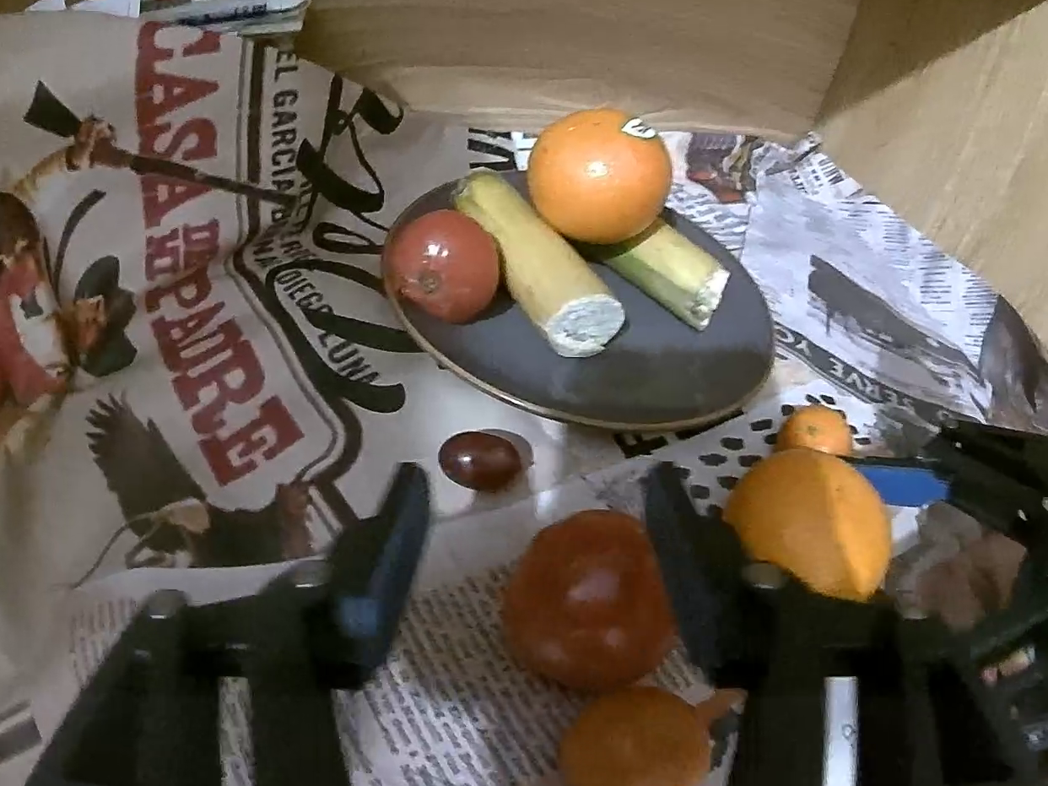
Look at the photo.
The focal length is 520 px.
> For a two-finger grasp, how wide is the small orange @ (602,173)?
approximately 6.2 centimetres
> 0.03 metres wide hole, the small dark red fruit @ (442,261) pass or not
no
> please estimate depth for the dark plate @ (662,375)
approximately 22.4 centimetres
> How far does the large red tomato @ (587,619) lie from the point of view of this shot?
approximately 10.9 centimetres
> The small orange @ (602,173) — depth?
approximately 20.6 centimetres
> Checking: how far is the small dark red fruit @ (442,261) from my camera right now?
approximately 19.6 centimetres
